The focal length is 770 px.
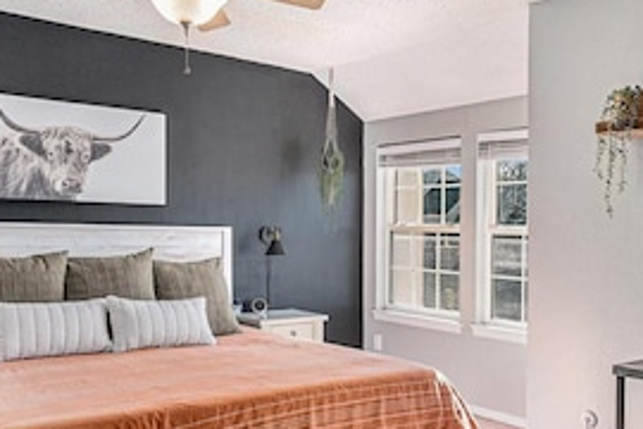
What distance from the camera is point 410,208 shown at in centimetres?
605

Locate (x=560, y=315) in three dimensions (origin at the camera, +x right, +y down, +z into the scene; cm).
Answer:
(123, 52, 387)

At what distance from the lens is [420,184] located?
19.6 feet

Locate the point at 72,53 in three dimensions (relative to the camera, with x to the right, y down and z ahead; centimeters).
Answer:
(-151, -97, 482)

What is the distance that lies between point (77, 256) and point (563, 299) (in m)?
2.78

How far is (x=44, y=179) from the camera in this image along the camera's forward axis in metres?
4.62

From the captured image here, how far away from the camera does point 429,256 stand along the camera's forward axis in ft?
19.2

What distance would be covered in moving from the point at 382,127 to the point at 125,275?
2.54 meters

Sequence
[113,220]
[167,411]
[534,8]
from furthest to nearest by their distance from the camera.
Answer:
[113,220] > [534,8] > [167,411]

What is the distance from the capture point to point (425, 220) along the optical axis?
5.93 m

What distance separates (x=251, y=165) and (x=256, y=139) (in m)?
0.20

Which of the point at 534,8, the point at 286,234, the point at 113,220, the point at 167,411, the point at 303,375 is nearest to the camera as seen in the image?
the point at 167,411

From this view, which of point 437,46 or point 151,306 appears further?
point 437,46

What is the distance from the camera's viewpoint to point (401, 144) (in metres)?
5.92

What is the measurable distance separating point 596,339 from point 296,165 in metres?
2.86

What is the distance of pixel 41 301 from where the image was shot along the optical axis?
160 inches

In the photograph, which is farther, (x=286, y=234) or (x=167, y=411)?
(x=286, y=234)

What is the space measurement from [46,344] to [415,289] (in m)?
3.05

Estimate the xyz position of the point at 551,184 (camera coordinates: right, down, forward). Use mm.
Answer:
(1186, -148, 3942)

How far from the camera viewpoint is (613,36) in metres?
3.68

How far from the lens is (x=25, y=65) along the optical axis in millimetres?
4643

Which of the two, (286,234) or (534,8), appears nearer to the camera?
(534,8)

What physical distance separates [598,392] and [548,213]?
3.06ft
